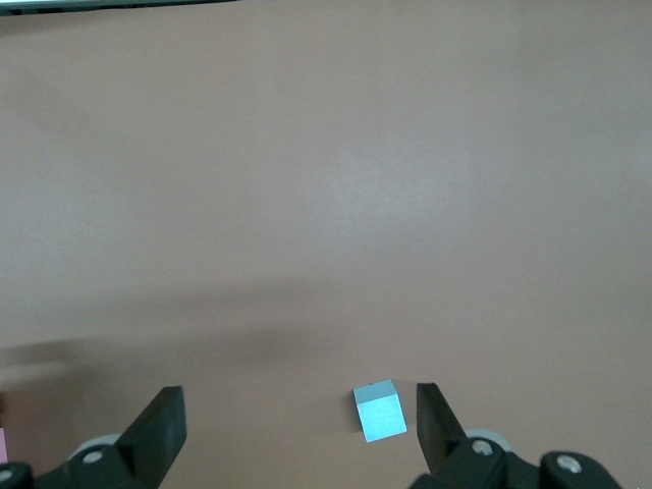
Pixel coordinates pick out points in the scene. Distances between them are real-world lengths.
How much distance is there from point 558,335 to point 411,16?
55.2 centimetres

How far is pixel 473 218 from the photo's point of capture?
2.019ft

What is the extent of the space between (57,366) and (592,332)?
2.786ft

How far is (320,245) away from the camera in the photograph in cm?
61.3

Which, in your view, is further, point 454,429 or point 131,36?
point 131,36

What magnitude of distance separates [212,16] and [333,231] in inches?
14.87

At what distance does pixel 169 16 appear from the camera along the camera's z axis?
597mm

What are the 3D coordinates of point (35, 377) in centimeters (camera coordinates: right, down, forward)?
(-46.0, 20.6, 61.3)

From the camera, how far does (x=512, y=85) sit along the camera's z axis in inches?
23.94

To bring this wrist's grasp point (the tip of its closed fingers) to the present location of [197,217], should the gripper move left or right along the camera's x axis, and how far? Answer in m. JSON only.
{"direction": "left", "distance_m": 0.192}

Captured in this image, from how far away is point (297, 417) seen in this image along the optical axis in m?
0.623

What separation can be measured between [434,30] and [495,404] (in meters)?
0.598

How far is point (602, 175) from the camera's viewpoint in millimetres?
615

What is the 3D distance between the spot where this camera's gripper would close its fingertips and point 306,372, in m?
0.478

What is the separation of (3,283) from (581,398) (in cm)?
93.1

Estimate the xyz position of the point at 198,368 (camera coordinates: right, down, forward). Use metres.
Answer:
(-0.205, 0.192, 0.617)

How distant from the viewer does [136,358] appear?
61.5cm

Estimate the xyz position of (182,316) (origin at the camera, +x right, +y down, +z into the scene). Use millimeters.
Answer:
(-227, 110, 614)

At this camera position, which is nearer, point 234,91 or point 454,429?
point 454,429

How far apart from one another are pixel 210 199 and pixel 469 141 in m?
0.411

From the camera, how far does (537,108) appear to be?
610mm

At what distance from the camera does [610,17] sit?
606 mm

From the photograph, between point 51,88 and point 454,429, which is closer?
point 454,429

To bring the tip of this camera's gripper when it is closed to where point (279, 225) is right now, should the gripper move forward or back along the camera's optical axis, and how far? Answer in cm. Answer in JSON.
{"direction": "forward", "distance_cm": 44.7}

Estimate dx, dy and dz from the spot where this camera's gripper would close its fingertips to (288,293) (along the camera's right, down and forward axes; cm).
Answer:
(-5.1, 1.5, 45.2)
